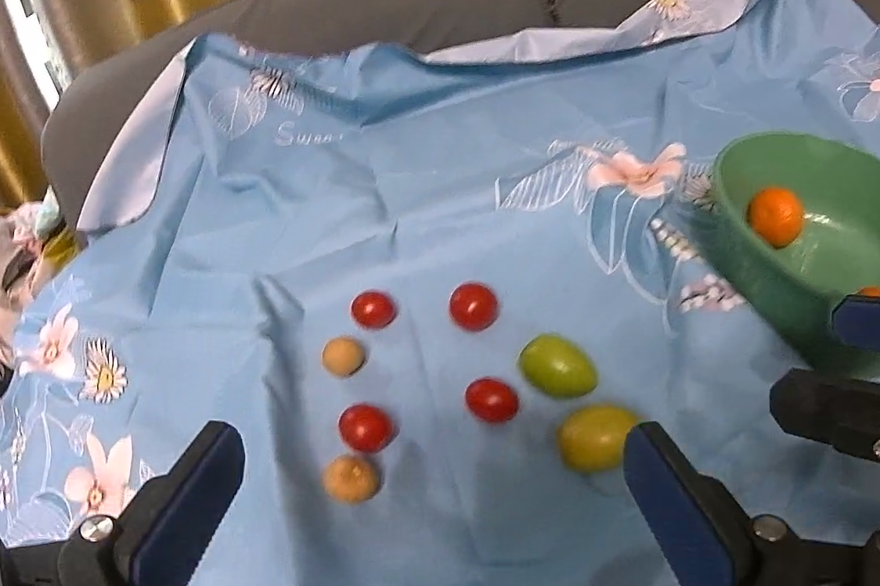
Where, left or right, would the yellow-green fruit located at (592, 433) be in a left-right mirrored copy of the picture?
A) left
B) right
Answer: A
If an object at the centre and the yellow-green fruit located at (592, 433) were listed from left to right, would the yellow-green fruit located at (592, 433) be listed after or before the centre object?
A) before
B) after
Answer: B
